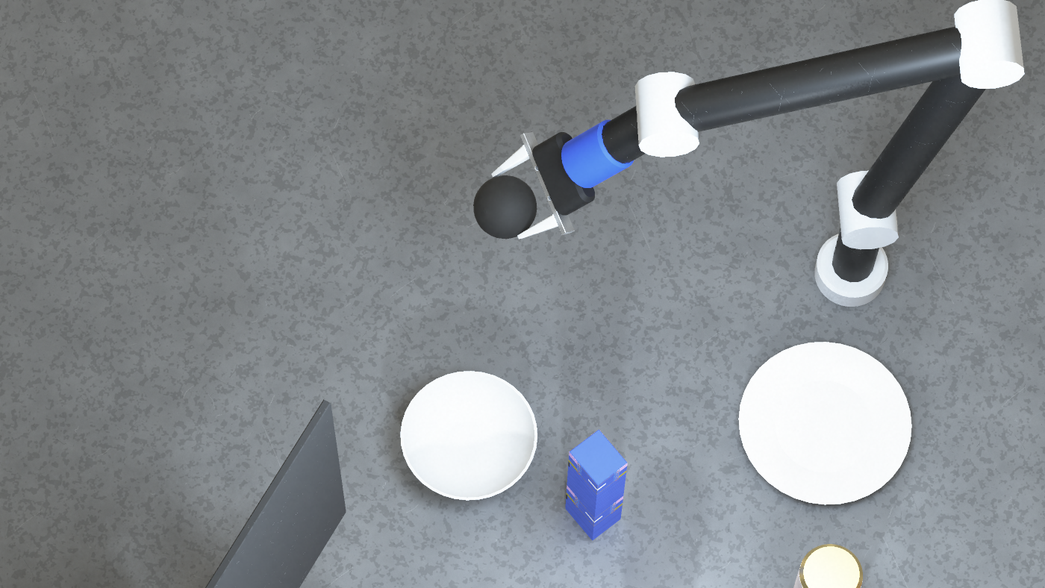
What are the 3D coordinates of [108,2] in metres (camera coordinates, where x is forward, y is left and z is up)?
(3.605, 0.479, 0.337)

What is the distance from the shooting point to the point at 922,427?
134.52 inches

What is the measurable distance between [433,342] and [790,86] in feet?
1.998

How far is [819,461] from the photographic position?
3.396 metres

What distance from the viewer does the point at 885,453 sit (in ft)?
11.131

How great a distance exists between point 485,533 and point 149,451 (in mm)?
378

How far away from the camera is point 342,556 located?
3.355 meters

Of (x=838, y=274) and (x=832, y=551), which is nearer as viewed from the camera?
(x=832, y=551)

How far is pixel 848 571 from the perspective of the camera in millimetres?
3226

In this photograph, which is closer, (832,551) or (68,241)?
(832,551)

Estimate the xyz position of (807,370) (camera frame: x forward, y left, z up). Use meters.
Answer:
(3.431, -0.313, -0.084)

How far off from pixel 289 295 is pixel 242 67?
289mm

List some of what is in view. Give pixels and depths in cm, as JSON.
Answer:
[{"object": "plate", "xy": [825, 423], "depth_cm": 341.3}, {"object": "box", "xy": [596, 484], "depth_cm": 319.5}]

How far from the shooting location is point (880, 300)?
3473 millimetres

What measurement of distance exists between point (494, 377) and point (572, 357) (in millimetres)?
106

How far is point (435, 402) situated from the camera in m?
3.399

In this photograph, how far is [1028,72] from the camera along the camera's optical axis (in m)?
3.582
